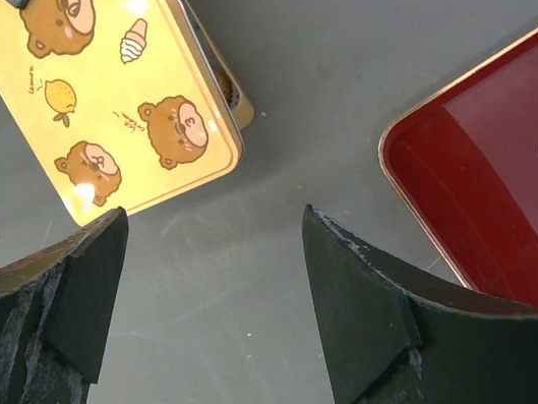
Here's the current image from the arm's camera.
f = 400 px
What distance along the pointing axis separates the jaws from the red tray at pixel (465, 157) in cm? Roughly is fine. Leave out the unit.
10

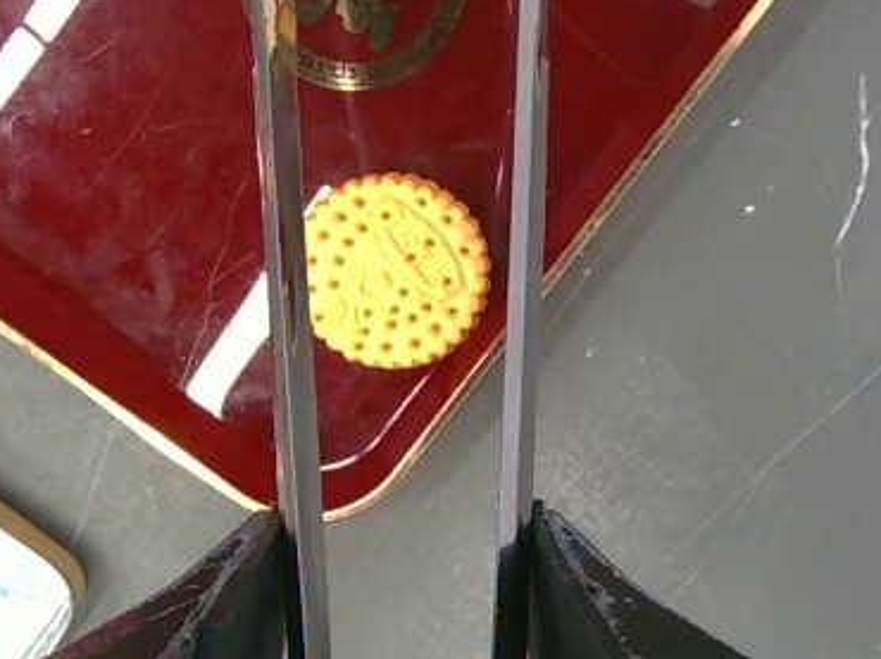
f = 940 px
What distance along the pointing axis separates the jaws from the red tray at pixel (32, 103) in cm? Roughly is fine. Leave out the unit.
13

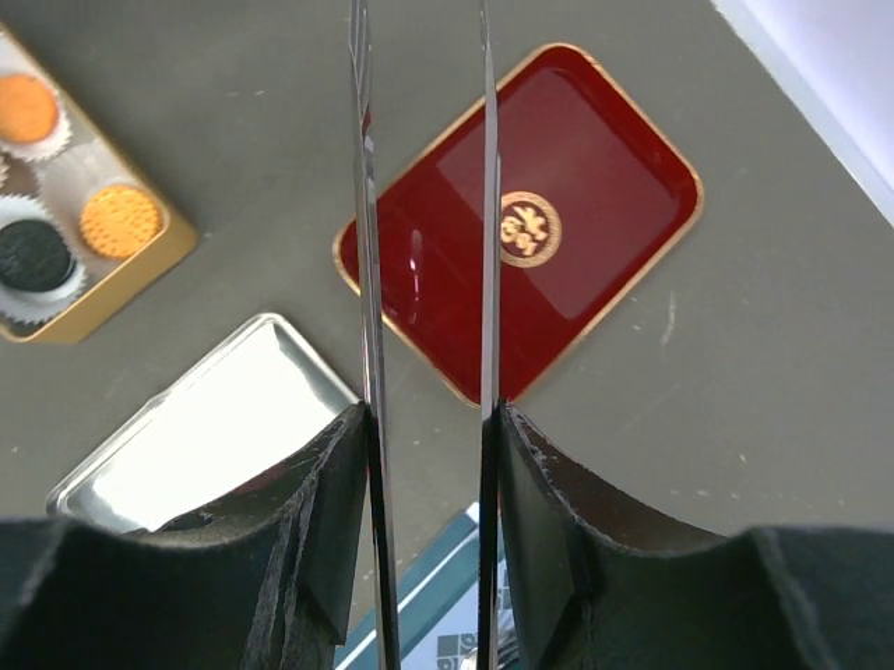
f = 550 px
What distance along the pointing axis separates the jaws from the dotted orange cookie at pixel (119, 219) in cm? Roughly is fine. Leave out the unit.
20

